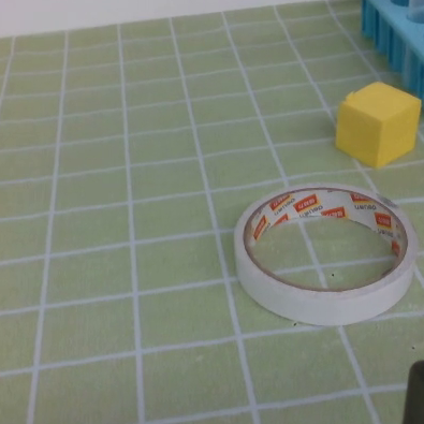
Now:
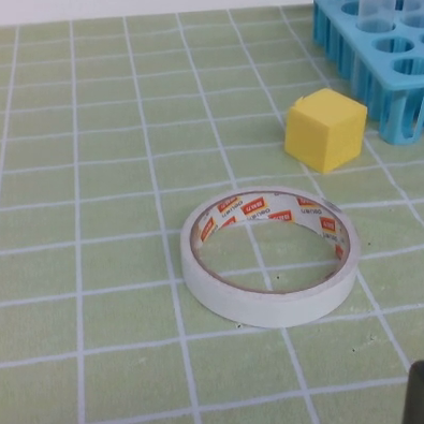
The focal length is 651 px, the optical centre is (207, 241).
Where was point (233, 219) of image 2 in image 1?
[285, 217]
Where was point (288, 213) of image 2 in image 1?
[341, 209]
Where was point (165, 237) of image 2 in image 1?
[218, 236]
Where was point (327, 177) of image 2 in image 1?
[381, 172]
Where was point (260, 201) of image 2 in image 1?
[312, 198]
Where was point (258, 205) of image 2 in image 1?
[310, 202]
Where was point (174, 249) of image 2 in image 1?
[227, 248]
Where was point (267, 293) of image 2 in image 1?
[323, 291]
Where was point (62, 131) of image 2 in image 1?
[114, 134]
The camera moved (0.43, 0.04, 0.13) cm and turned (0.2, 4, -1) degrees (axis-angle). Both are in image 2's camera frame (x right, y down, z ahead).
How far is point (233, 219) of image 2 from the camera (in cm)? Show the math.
Same point in image 1: (285, 217)
Lens distortion: small
Without the rotation = (285, 217) rotated by (-0.2, -4, 1) degrees = (240, 220)
Disparity in x = 240 - 233 = 7 px, too small to triangulate
Estimated depth ~ 37.6 cm
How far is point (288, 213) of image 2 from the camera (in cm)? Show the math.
Same point in image 1: (341, 209)
Lens distortion: small
Without the rotation = (341, 209) rotated by (-0.2, -4, 1) degrees = (295, 214)
Disparity in x = 295 - 288 = 7 px, too small to triangulate
Estimated depth ~ 37.5 cm
